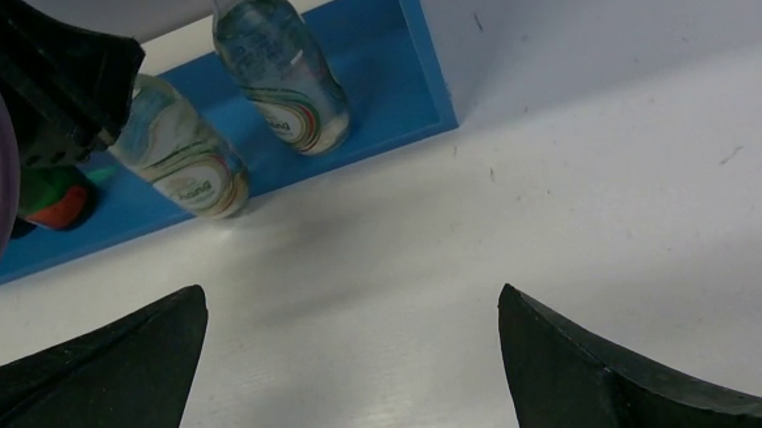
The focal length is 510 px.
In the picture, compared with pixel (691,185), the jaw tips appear lower.
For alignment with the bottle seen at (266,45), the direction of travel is left.
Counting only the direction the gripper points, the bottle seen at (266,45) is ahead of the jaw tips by 223 mm.
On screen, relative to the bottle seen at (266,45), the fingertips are lower.
